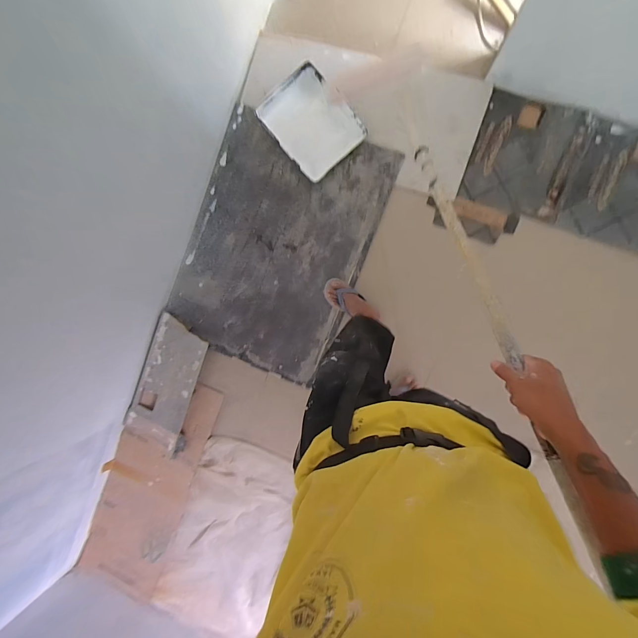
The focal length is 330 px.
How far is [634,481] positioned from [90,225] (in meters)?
2.100

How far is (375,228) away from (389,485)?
3.710 ft

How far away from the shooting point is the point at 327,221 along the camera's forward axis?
133.7 cm

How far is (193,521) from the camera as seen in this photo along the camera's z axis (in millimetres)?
1511

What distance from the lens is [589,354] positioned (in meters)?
1.285

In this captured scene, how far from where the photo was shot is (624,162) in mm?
1169

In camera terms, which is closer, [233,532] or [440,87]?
[440,87]

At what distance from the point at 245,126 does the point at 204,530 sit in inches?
70.15

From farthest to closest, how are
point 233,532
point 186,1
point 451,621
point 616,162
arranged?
point 233,532 → point 616,162 → point 186,1 → point 451,621

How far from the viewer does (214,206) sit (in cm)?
139.2

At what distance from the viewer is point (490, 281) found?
4.290 ft

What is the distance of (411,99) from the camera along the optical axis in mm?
1244

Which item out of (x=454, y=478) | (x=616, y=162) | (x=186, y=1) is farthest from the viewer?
(x=616, y=162)

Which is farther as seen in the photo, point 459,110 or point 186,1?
point 459,110

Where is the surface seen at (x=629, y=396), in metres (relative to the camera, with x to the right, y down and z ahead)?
(1.186, 0.294, 1.258)

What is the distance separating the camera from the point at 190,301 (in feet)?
4.642

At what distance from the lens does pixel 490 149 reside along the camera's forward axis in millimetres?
1259

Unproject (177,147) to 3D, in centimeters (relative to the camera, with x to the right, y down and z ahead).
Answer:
(-53.7, -65.0, 124.9)

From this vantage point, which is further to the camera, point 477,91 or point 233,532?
point 233,532

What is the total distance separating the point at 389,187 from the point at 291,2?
89.4 cm

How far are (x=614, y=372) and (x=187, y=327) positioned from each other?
1702 mm

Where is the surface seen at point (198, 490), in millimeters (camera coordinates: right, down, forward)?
(-543, 774, 1489)

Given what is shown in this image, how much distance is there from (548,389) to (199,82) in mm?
1466
